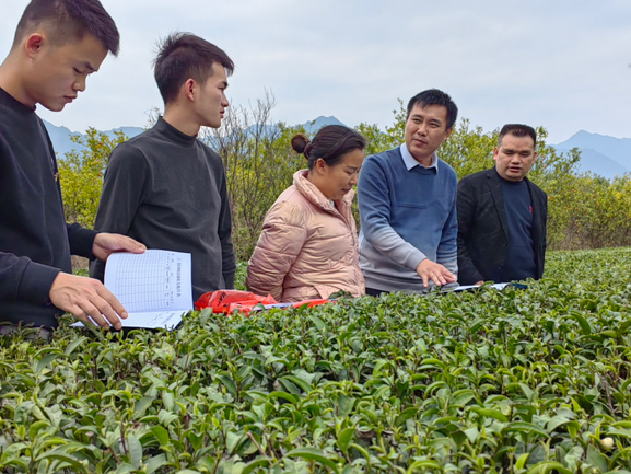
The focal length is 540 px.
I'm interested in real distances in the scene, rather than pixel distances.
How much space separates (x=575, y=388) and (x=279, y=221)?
198cm

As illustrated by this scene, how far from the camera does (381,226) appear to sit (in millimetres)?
3396

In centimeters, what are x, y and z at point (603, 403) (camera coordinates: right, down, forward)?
(64, 37, 117)

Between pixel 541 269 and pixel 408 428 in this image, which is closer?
pixel 408 428

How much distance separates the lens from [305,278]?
312 cm

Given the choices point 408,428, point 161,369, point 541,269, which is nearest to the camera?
point 408,428

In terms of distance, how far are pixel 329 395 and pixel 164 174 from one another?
180cm

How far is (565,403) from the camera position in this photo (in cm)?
113

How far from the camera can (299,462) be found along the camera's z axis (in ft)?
2.83

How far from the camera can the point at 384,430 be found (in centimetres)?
103

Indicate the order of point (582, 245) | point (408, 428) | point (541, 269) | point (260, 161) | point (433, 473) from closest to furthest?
point (433, 473), point (408, 428), point (541, 269), point (260, 161), point (582, 245)

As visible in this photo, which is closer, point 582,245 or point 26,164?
point 26,164

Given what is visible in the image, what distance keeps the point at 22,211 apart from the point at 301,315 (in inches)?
41.2

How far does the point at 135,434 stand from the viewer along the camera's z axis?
3.32 ft

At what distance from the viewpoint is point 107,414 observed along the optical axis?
1111 millimetres

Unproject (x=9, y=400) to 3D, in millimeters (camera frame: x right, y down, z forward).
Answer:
(-710, 379, 1260)

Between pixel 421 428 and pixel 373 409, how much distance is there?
10cm

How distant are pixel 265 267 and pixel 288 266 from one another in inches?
5.1

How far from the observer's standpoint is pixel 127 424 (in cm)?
107

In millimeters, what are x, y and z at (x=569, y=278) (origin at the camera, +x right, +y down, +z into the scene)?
(1686, 277, 3527)

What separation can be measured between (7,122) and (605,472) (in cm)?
200

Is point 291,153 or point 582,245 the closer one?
point 291,153

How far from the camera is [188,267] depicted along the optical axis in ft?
7.45
